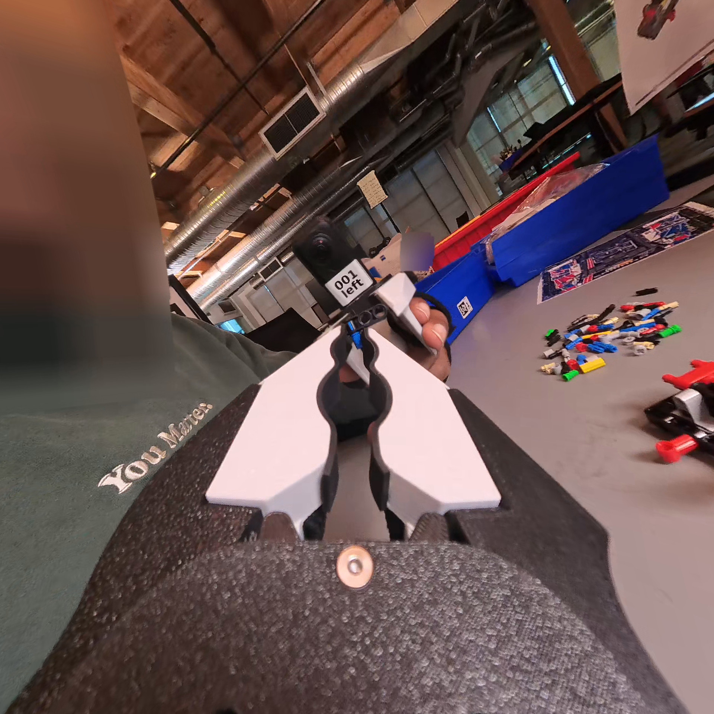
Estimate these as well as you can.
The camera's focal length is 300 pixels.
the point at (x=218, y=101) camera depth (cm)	312.5
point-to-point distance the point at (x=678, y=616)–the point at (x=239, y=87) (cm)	381.9
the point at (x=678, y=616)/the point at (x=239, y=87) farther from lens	point at (x=239, y=87)
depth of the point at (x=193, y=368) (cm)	31.7
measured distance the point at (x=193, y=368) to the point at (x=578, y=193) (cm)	64.8
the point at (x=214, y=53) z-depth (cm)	268.2
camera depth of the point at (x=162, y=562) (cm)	5.4
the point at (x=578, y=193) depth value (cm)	50.6
